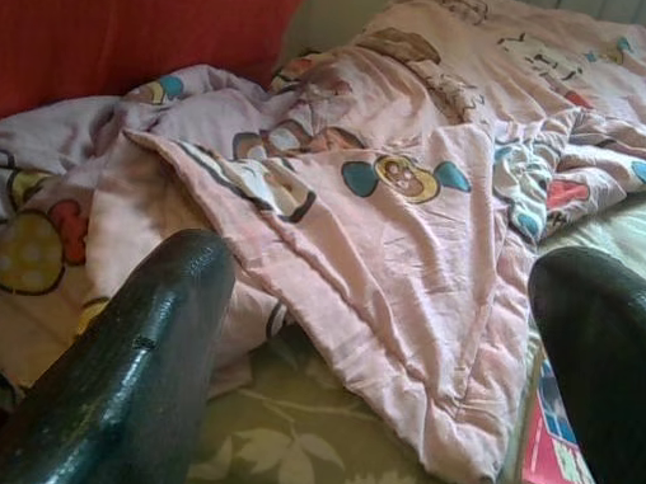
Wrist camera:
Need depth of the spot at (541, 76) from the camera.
Approx. 94 cm.
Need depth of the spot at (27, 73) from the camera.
Approx. 46 cm.
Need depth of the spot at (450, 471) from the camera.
Approx. 37 cm.
